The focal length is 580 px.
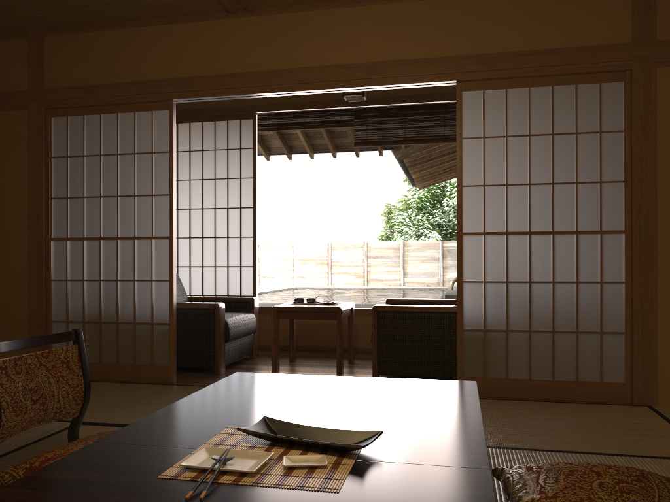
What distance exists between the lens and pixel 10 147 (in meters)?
4.21

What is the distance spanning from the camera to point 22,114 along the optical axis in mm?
4194

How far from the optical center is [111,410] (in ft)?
10.6

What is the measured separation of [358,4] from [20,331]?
10.7ft

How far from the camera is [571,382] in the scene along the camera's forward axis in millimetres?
3434

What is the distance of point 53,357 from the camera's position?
231 cm

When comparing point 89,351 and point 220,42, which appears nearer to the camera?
point 220,42

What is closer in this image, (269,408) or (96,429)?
(269,408)

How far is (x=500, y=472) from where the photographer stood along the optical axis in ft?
6.61

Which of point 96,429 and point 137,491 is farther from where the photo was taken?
point 96,429

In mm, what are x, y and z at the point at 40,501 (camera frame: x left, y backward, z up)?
(573, -1127, -464)

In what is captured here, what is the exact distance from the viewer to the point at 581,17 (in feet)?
11.2

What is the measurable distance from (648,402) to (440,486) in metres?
2.67

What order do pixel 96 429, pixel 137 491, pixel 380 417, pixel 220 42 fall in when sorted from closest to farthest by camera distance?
pixel 137 491 → pixel 380 417 → pixel 96 429 → pixel 220 42

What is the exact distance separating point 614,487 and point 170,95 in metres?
3.47

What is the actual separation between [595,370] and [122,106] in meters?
5.21

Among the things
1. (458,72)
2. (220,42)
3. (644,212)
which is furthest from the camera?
(220,42)

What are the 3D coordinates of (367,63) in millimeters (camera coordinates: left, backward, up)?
(-204, -3653, 1253)

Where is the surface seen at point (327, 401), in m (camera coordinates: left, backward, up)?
(0.03, -1.93, -0.46)

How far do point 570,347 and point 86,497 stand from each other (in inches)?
233

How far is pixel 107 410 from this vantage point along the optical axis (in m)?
3.25

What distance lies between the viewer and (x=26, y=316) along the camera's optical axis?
13.7ft

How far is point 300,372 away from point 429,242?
7342 mm
